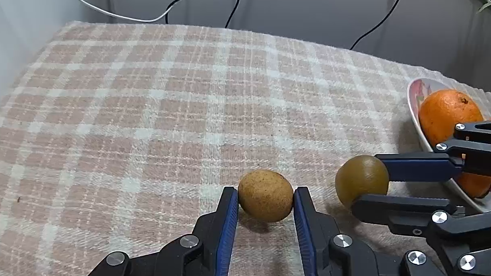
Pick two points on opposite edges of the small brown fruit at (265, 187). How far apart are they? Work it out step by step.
Real size ≈ 2.6 cm
Edge pixels: (265, 169), (265, 221)
Apparent size = 221 − 169 = 52 px
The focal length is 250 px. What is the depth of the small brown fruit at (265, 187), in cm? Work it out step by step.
Depth = focal length × real size / apparent size = 250 × 2.6 / 52 = 12.5 cm
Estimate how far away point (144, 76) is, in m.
0.19
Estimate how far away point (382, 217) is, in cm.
11.2
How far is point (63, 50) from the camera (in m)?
0.18
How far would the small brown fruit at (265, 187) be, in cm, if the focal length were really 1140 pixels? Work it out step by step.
Depth = focal length × real size / apparent size = 1140 × 2.6 / 52 = 57.0 cm
